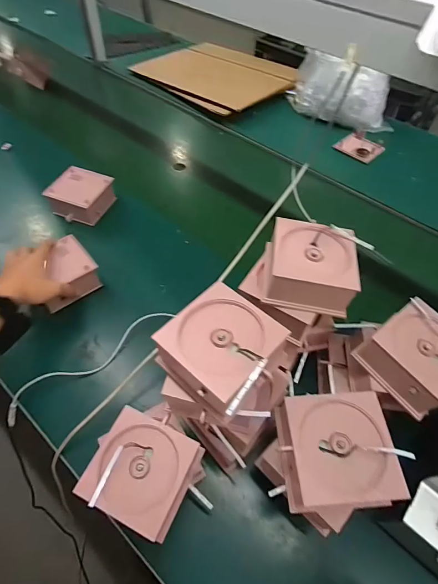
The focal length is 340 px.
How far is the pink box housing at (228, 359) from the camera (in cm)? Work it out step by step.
Opposite edges: (160, 327), (256, 400)
Actual size ≈ 12.9 cm
Size in pixels = √((256 − 160)² + (400 − 327)²) = 121 px
Depth = focal length × actual size / size in pixels = 340 × 12.9 / 121 = 36.2 cm
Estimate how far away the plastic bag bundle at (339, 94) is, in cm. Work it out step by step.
Opposite edges: (287, 92), (389, 91)
Actual size ≈ 30.0 cm
Size in pixels = √((389 − 287)² + (92 − 91)²) = 102 px
Depth = focal length × actual size / size in pixels = 340 × 30.0 / 102 = 100.0 cm
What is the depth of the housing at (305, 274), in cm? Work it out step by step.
Opposite edges: (264, 260), (360, 279)
Actual size ≈ 12.8 cm
Size in pixels = √((360 − 264)² + (279 − 260)²) = 98 px
Depth = focal length × actual size / size in pixels = 340 × 12.8 / 98 = 44.4 cm
